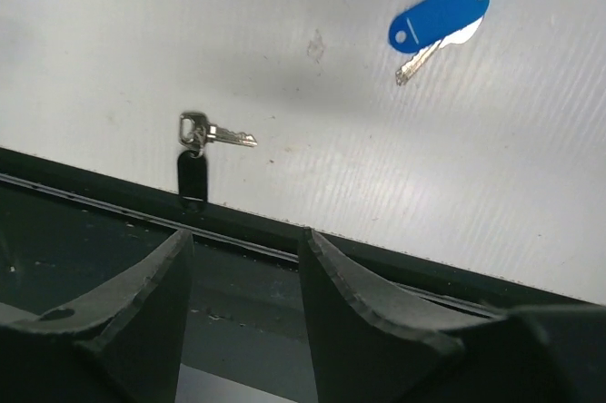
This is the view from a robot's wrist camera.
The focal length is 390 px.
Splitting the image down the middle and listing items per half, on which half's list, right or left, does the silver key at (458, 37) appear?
right
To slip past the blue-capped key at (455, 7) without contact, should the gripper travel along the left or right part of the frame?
left
